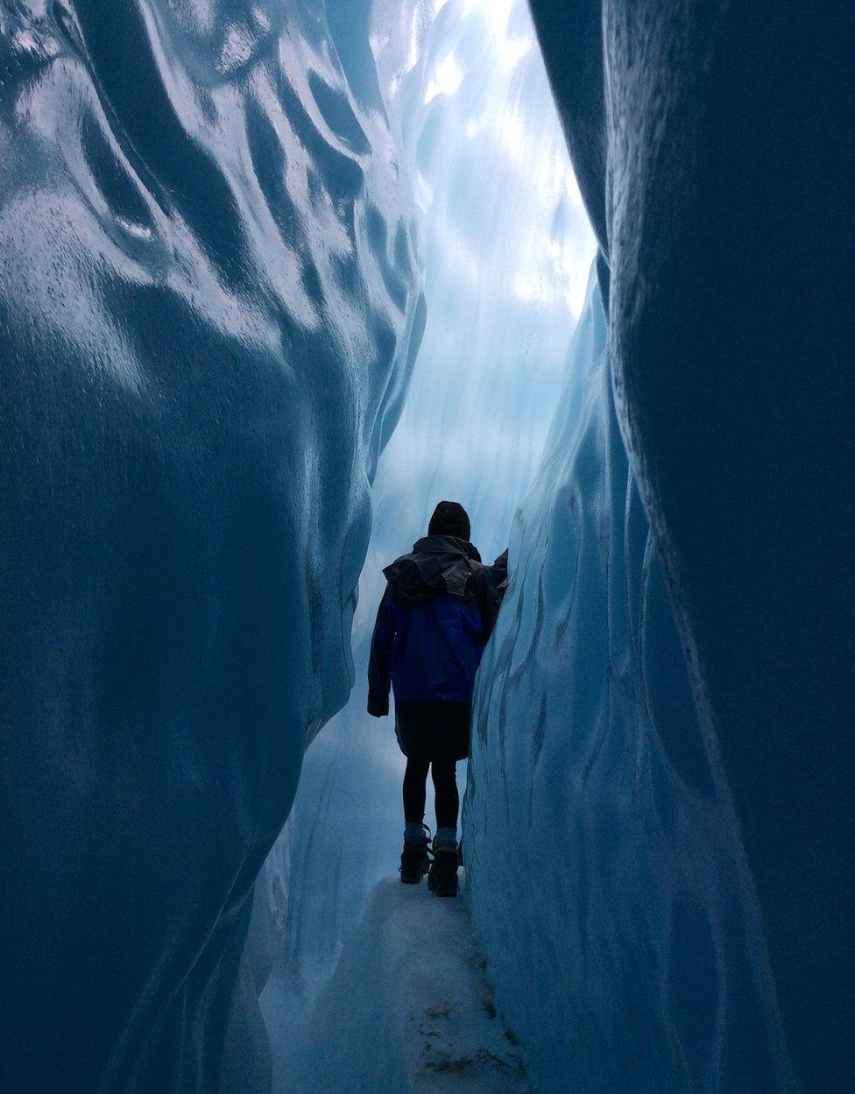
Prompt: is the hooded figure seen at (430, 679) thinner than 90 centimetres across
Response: yes

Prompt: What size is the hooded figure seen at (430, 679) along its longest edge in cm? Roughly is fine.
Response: 170

